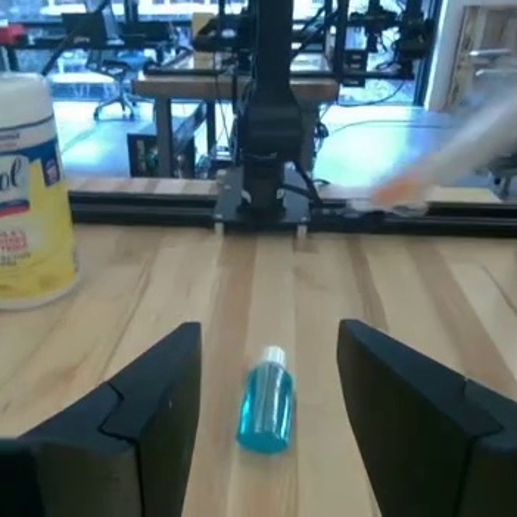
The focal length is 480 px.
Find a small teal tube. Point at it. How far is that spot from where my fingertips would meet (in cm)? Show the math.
Where the fingertips would meet: pixel (275, 339), depth ≈ 11.0 cm
Small teal tube: pixel (265, 420), depth ≈ 32.4 cm
Forward = object depth - fingertip depth = 32.4 - 11.0 = 21.4 cm
Right of the fingertips ≈ 1.3 cm
Down from the fingertips ≈ 9.3 cm
Distance = √(forward² + right² + down²) = √(21.4² + 1.3² + 9.3²) = 23.4 cm
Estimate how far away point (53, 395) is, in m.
0.37
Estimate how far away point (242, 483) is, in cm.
30.3
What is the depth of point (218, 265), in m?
0.55
